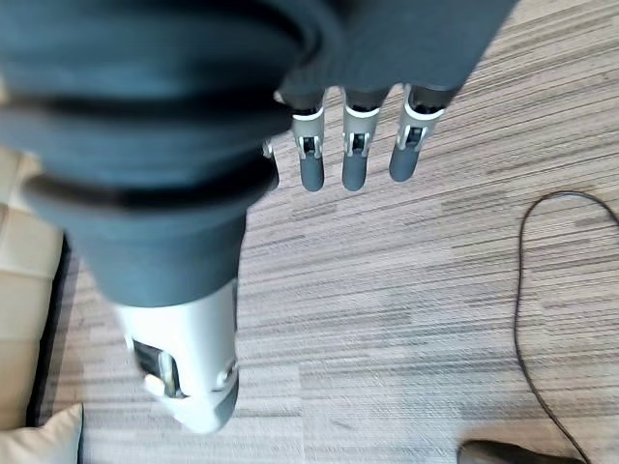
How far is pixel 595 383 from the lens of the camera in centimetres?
46.4

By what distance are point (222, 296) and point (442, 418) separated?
0.598 meters

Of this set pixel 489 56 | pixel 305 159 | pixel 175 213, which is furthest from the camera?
pixel 489 56

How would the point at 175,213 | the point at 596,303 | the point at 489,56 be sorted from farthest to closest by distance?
the point at 489,56 > the point at 596,303 > the point at 175,213

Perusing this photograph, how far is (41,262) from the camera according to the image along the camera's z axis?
38.14 inches

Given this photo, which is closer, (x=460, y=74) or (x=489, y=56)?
(x=460, y=74)

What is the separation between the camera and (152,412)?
29.78 inches

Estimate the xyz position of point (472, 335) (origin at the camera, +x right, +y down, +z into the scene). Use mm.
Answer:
(310, 157, 541)

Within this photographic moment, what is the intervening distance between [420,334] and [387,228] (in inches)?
8.58

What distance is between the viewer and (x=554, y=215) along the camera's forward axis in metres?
0.536

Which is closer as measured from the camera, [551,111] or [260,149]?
[260,149]

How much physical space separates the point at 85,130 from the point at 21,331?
1.168 meters

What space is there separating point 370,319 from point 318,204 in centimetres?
28.5

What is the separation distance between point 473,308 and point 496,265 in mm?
89

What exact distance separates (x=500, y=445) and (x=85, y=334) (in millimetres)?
1052

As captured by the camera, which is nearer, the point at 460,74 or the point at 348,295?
the point at 460,74

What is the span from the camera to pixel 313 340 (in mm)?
645

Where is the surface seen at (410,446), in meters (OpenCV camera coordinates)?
(0.200, 0.348, 0.536)

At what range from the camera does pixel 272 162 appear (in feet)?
0.221

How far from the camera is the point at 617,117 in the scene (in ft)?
1.742

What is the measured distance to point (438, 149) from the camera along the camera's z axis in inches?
25.18

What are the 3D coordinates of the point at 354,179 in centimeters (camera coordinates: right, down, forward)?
(4.0, -4.6, 20.7)

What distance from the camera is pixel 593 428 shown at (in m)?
0.451
